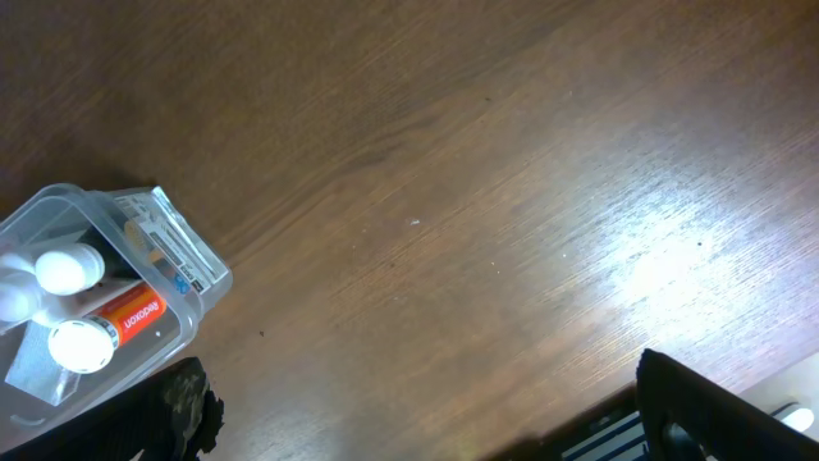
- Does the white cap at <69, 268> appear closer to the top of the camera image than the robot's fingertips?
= yes
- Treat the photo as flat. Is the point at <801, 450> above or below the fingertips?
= below
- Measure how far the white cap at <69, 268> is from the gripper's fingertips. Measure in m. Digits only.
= 0.259
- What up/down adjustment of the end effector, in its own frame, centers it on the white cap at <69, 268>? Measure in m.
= 0.055 down
